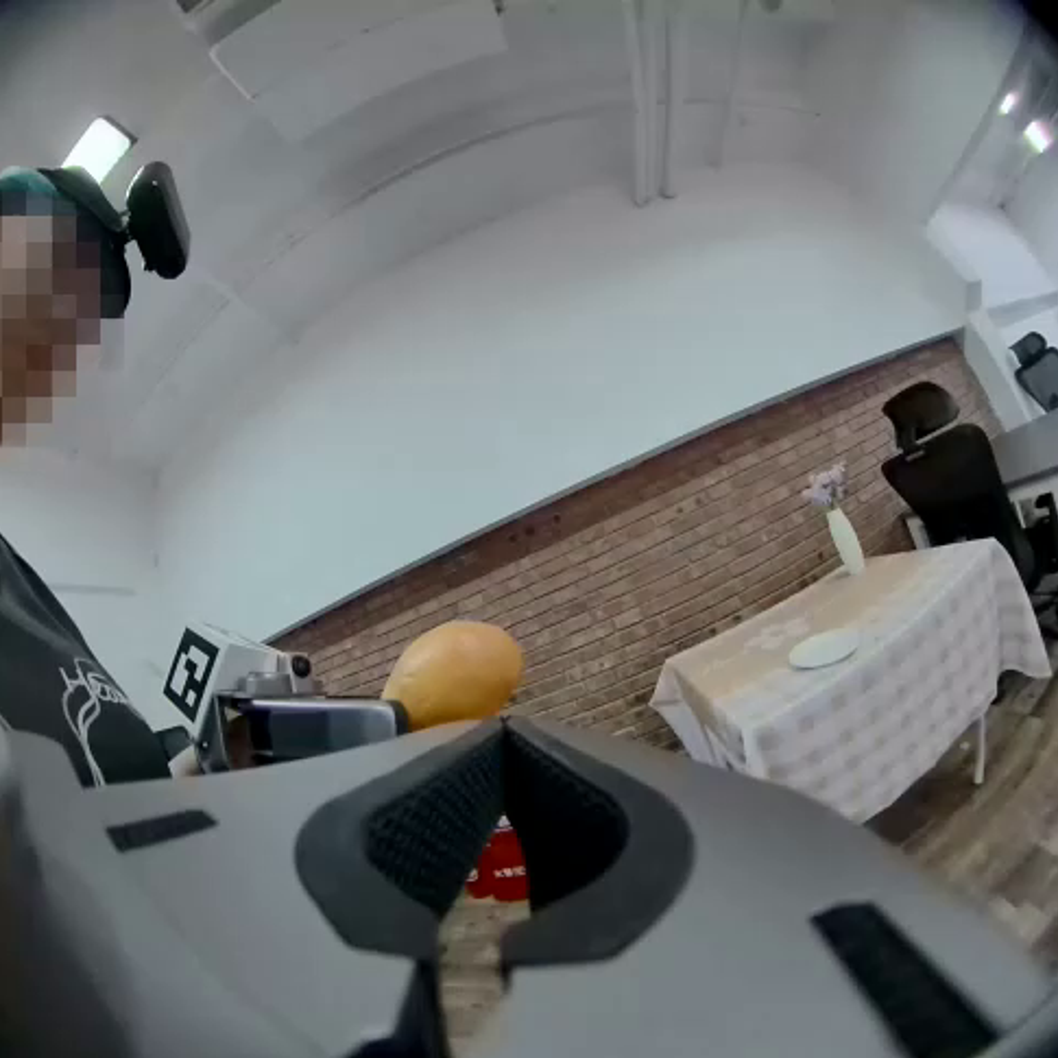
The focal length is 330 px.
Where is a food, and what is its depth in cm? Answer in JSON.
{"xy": [452, 670], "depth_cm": 16.8}
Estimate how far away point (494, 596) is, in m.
1.335
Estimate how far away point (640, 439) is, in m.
1.129
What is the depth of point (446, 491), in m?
1.281
